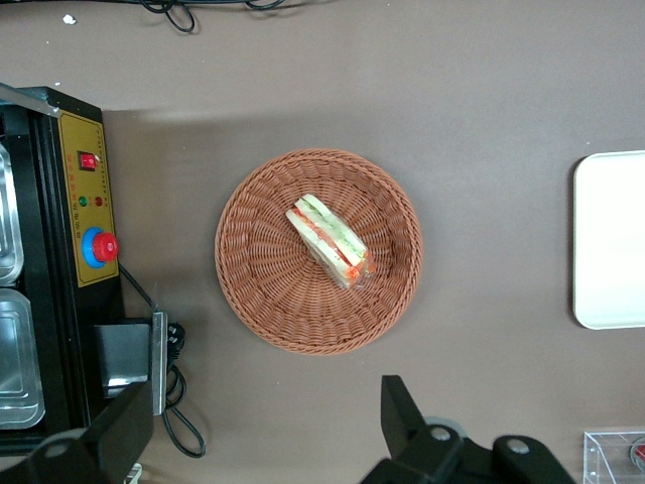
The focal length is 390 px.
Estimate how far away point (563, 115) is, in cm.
56.9
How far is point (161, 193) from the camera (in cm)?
60.2
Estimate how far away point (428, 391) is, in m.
0.62
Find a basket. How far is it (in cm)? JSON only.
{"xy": [276, 287], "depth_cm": 60.4}
